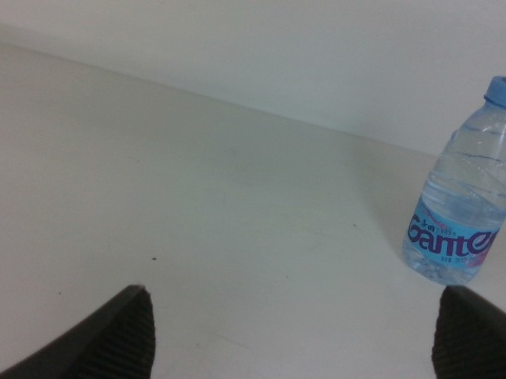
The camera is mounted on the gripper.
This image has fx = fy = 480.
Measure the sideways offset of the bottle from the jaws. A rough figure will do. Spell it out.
fourteen centimetres to the right
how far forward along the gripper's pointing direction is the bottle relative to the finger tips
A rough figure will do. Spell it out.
twenty-three centimetres
